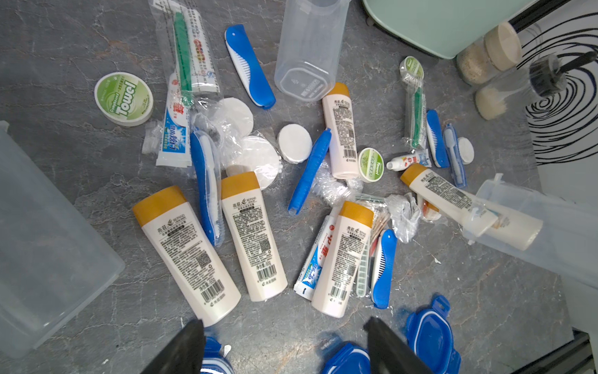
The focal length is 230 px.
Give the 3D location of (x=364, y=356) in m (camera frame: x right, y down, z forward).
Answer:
(0.078, 0.189, 0.275)

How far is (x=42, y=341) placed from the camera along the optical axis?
128mm

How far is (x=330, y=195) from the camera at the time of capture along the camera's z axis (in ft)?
0.932

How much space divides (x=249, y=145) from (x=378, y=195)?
0.657 ft

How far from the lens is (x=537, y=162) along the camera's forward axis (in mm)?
641

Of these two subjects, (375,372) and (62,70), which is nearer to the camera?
(375,372)

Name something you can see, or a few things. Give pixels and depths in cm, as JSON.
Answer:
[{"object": "blue folding comb", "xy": [249, 64], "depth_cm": 27.7}, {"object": "green-labelled round tin", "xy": [123, 98], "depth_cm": 20.7}]

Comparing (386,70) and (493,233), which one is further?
(386,70)

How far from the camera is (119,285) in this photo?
187mm

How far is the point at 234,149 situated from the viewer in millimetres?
239

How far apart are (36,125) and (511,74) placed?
69.6 cm

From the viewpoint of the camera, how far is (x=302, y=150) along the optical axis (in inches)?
11.25

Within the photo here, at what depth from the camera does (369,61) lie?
1.282 feet

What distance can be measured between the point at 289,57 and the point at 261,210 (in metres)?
0.156

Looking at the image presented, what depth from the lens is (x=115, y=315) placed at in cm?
18.1

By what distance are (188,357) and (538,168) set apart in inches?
33.94

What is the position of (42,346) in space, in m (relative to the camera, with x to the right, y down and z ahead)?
(-0.194, 0.112, 0.158)

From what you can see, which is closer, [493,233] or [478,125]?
[493,233]
